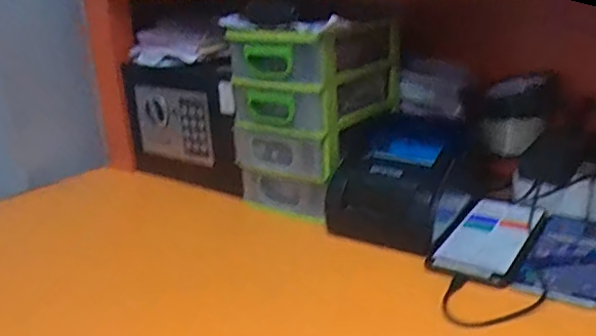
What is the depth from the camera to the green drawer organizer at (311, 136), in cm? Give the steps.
Edges: (314, 32), (315, 218)
True size across the line of sight ≈ 23.3 cm
Apparent size = √((315 − 314)² + (218 − 32)²) = 186 px
Focal length ≈ 570 px
Distance from the camera = focal length × true size ÷ apparent size = 570 × 23.3 ÷ 186 = 71.4 cm
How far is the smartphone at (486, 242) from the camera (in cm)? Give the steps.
Edges: (427, 264), (545, 211)
True size across the line of sight ≈ 13.2 cm
Apparent size = √((545 − 427)² + (264 − 211)²) = 129 px
Distance from the camera = focal length × true size ÷ apparent size = 570 × 13.2 ÷ 129 = 58.3 cm
